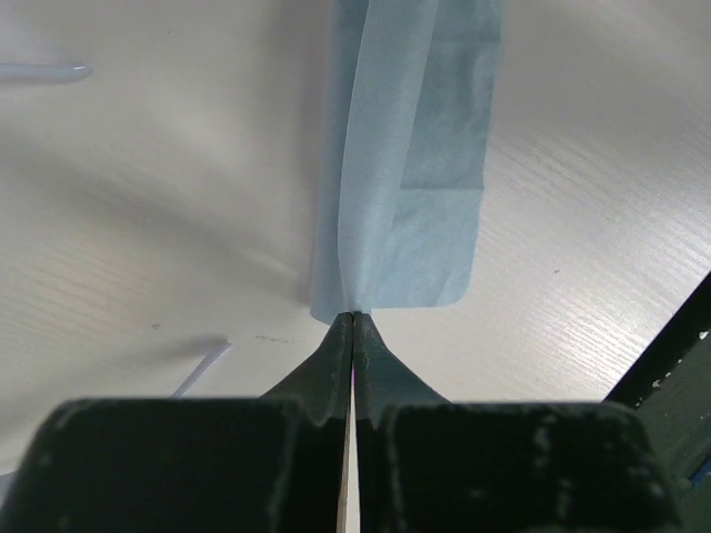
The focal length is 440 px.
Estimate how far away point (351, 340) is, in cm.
11.7
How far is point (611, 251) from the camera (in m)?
0.192
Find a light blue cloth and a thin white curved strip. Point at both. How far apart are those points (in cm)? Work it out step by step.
Light blue cloth: pixel (411, 61), depth ≈ 15.9 cm
Thin white curved strip: pixel (70, 72), depth ≈ 15.3 cm
Gap across the image ≈ 12.2 cm
Depth gap = 15.9 - 15.3 = 0.6 cm
Distance = √(gap across the image² + depth gap²) = √(12.2² + 0.6²) = 12.2 cm
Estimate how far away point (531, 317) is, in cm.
19.9
